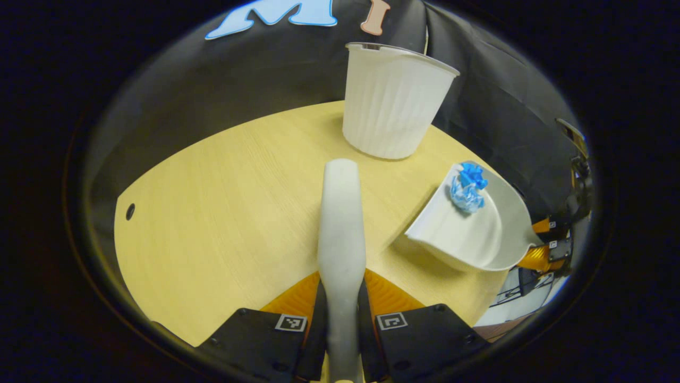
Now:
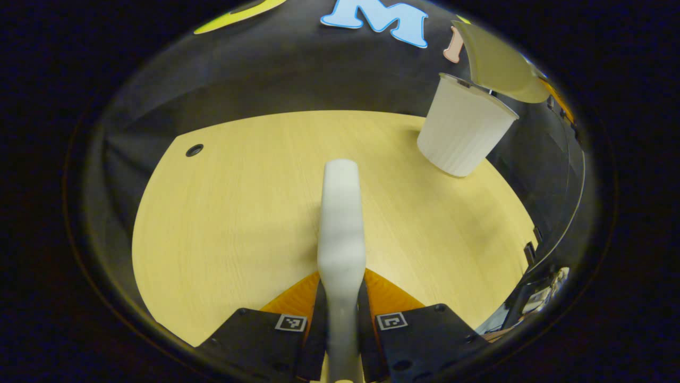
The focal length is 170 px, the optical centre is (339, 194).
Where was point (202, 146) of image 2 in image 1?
[133, 205]
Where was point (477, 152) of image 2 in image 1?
[418, 121]
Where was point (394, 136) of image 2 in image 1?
[316, 131]
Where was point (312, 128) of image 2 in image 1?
[220, 153]
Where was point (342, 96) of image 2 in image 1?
[246, 105]
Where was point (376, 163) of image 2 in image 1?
[289, 174]
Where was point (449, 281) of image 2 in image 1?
hidden
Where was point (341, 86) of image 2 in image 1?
[241, 95]
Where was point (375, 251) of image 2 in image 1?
hidden
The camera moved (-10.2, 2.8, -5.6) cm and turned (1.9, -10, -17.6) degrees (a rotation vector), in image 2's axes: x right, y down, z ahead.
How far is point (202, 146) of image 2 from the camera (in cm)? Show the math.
Same point in image 1: (133, 205)
Lens distortion: too large to triangulate
Depth by eye ≈ 33.2 cm
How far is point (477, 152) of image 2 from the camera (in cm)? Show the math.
Same point in image 1: (418, 121)
Lens distortion: too large to triangulate
Depth by eye ≈ 29.5 cm
